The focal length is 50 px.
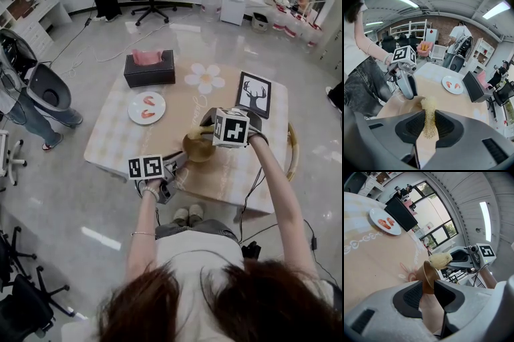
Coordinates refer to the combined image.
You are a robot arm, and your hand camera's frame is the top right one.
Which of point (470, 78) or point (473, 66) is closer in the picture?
point (470, 78)

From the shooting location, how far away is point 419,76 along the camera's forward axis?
0.34 m

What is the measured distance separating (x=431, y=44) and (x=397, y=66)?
265.7 cm

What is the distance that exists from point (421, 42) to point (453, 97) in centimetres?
292.1

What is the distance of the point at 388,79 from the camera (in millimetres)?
177

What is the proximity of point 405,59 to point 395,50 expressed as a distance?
0.08 metres

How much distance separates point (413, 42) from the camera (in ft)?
6.86

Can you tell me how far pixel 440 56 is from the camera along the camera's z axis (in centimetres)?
172.1

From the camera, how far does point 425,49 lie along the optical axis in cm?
221.6

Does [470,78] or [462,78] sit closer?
[470,78]

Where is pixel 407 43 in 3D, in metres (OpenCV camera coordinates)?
(-1.012, -1.989, 1.904)

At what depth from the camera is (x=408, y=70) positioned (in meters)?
0.19

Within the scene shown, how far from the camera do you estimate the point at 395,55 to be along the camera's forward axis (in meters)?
0.15

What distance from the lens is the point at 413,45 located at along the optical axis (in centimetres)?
215.9

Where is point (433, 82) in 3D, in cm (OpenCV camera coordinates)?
(3.1, -1.6, 31.6)

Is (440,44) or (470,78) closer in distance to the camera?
(470,78)

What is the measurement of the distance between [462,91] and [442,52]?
5.970ft
